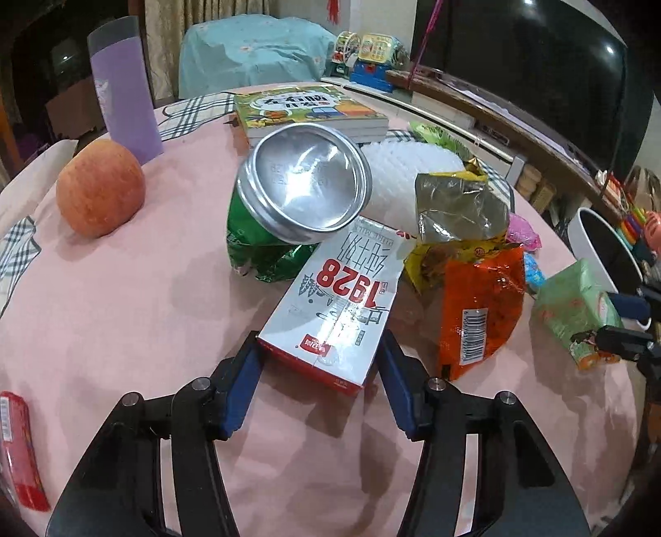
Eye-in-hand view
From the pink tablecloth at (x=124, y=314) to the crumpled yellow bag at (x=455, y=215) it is 19 centimeters.
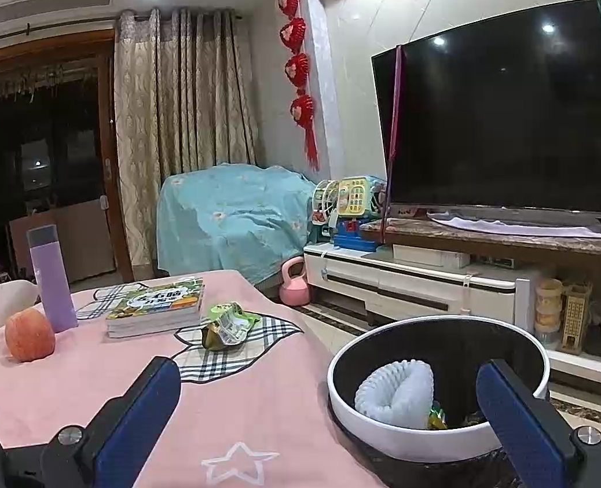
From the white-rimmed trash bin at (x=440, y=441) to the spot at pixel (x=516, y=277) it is 98 centimeters.
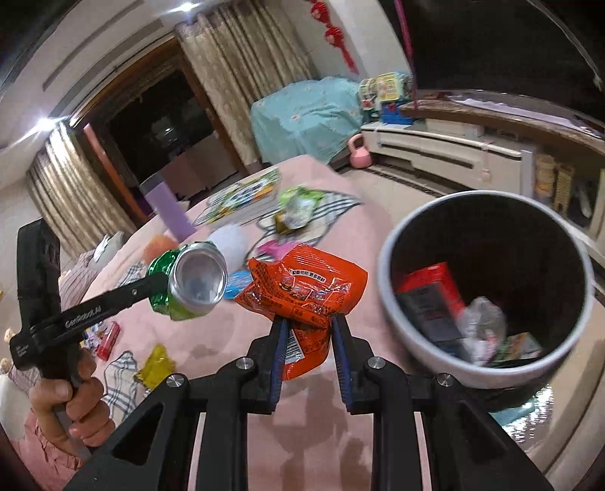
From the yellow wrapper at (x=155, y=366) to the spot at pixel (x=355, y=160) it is 174 centimeters.
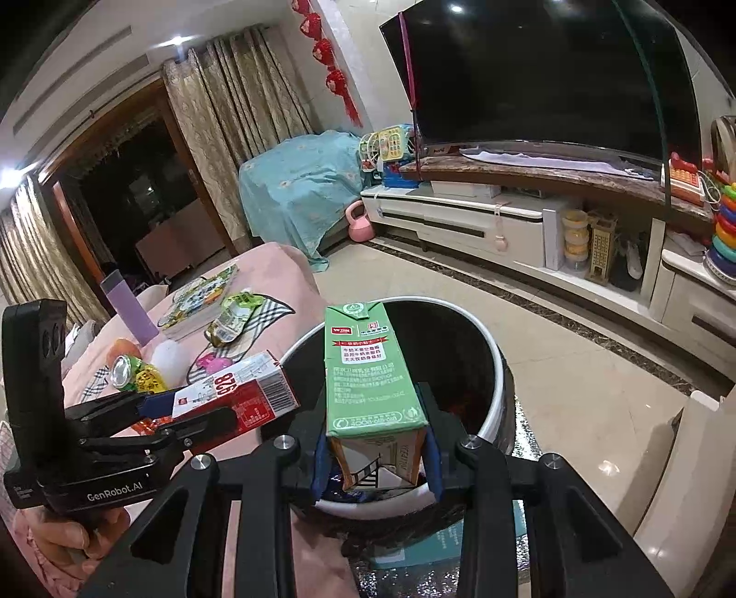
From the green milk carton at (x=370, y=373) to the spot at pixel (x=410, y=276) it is 123 centimeters.
